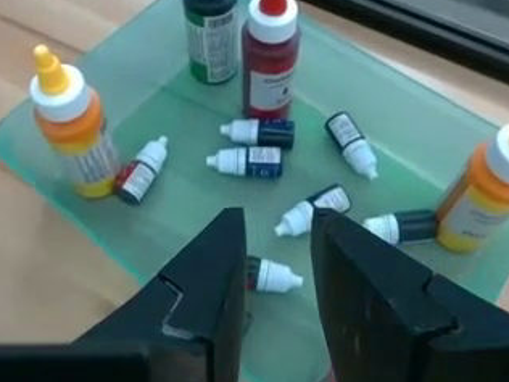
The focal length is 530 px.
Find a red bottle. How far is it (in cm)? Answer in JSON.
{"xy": [271, 23], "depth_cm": 28.4}
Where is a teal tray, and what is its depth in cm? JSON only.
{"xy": [157, 102], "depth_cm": 37.4}
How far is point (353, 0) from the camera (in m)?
0.409
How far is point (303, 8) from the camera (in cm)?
42.5
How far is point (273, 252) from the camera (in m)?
0.315
